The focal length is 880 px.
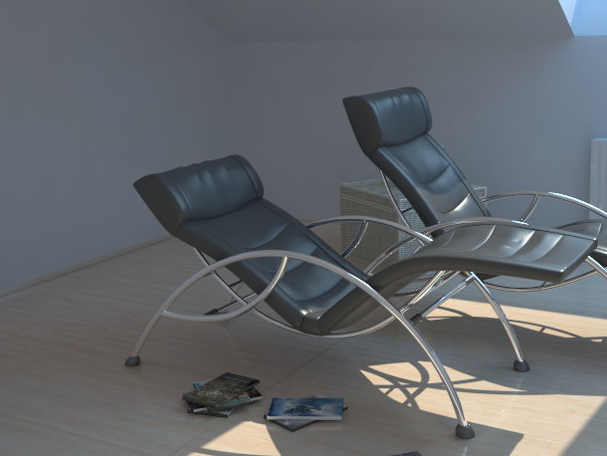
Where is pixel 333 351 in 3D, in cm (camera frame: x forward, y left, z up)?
(448, -15, -62)

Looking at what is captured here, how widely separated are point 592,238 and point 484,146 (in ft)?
9.45

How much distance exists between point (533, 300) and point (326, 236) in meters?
2.11

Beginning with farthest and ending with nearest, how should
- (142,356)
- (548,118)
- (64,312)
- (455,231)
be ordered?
(548,118)
(64,312)
(142,356)
(455,231)

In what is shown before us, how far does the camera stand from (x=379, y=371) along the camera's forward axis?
13.8ft

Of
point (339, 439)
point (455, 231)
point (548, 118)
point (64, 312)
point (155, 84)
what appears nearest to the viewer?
point (339, 439)

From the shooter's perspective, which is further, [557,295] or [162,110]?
[162,110]

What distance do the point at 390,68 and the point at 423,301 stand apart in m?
2.29

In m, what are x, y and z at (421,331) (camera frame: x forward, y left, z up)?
(4.74, -0.63, -0.55)

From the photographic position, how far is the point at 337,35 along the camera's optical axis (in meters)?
6.89

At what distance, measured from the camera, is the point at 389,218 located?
19.0 ft

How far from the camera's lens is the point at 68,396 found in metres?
4.04

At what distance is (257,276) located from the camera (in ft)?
13.1

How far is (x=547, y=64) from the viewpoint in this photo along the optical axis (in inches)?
244

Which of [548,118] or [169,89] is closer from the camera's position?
[548,118]

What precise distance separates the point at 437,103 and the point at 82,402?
3781 mm

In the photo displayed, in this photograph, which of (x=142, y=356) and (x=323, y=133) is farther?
(x=323, y=133)

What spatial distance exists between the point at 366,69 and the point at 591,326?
3.00 metres

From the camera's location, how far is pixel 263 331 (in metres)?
4.82

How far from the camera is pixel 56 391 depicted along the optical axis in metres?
4.10

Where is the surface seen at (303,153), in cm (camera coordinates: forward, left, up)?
(737, 0, 62)

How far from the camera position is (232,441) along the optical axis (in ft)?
11.7

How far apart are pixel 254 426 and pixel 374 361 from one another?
87 centimetres
